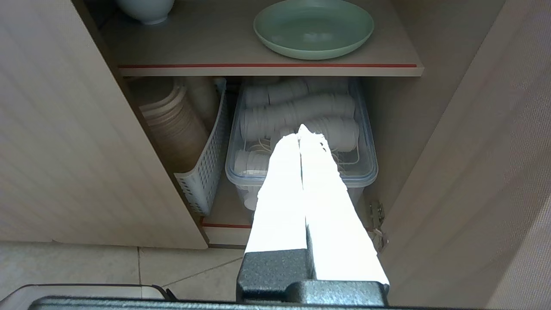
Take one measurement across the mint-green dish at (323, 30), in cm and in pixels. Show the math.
True size ≈ 20.0 cm
Edges: (254, 30), (373, 30)
Size in pixels = 373 − 254 = 119 px
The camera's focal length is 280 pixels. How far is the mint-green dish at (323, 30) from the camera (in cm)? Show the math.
Depth = focal length × true size / size in pixels = 280 × 20.0 / 119 = 47.1 cm
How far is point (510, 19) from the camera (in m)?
0.253
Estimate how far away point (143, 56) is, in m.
0.469
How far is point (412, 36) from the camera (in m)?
0.464
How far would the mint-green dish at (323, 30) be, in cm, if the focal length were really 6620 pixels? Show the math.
Depth = focal length × true size / size in pixels = 6620 × 20.0 / 119 = 1112.6 cm
